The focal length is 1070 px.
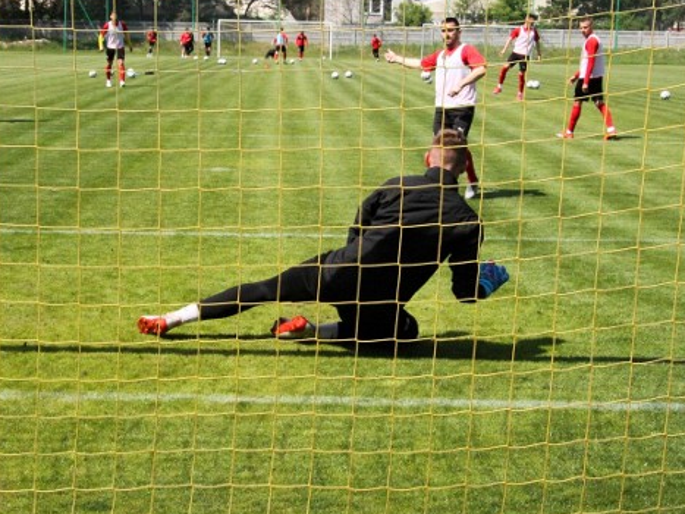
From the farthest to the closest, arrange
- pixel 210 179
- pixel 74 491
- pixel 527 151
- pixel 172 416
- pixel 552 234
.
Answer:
pixel 527 151 > pixel 210 179 > pixel 552 234 > pixel 172 416 > pixel 74 491

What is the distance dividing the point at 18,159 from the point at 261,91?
14.4 meters

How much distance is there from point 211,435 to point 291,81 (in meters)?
27.3

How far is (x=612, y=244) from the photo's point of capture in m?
9.63

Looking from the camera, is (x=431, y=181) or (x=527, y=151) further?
(x=527, y=151)

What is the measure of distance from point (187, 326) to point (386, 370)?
155 centimetres

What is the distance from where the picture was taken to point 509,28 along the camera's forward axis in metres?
7.35

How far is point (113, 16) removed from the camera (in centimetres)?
615

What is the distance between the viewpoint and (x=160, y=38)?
34.5 feet

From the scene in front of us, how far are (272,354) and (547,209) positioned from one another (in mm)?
5976

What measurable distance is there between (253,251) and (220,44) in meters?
1.78

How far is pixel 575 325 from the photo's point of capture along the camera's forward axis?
7109mm

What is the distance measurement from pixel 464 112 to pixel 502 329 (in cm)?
515

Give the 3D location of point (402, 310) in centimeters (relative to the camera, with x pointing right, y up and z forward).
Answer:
(35, -31, 623)

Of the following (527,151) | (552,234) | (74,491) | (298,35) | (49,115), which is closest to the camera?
(74,491)

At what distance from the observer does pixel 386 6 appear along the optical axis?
6453 millimetres

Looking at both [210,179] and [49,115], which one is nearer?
[210,179]

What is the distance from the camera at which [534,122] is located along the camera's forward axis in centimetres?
2134

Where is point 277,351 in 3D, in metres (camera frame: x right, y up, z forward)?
(-0.39, -0.57, 6.42)

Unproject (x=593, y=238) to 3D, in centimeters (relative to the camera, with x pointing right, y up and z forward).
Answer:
(230, 17, 989)

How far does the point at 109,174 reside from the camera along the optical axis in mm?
13196

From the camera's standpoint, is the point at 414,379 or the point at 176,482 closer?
the point at 176,482

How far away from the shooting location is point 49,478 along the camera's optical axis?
4717 millimetres
